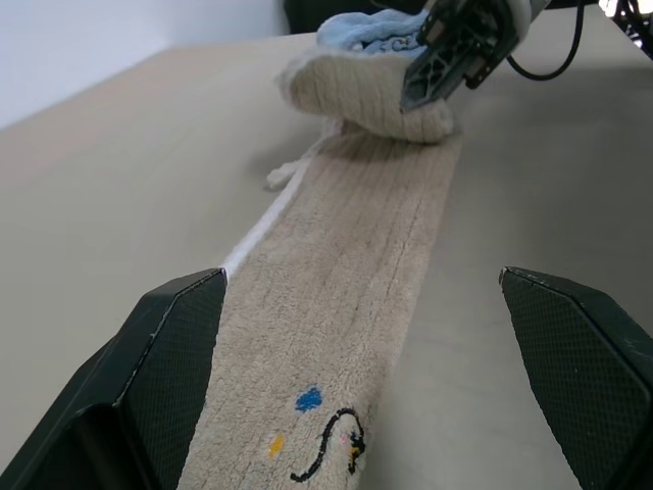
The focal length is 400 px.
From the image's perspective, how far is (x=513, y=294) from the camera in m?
0.098

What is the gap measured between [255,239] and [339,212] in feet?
0.178

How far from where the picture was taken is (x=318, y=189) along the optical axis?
278mm

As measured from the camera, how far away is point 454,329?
176mm

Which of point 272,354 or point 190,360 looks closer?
point 190,360

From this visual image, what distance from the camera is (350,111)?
288mm

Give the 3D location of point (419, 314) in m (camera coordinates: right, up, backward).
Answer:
(0.042, -0.030, -0.185)

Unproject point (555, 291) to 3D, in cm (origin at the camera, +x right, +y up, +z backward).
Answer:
(4.5, -0.8, -7.9)

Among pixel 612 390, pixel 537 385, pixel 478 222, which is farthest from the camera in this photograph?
pixel 478 222

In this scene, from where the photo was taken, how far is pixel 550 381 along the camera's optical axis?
0.080m

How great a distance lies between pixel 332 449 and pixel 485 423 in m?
0.056

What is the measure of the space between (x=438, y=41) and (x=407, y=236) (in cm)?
13.9

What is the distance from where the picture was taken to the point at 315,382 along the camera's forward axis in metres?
0.160

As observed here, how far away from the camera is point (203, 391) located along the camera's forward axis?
0.283 feet

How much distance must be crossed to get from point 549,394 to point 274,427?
0.323 ft

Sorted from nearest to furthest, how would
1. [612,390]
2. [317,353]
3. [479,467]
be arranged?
[612,390], [479,467], [317,353]

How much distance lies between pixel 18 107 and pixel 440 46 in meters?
0.619

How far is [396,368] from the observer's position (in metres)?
0.166

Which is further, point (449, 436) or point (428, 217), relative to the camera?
point (428, 217)

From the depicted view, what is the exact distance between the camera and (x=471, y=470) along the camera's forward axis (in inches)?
5.23

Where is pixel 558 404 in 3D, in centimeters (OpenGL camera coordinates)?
(4.5, -3.0, -7.7)

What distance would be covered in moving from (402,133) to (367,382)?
20.0 centimetres

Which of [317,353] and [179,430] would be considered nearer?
[179,430]
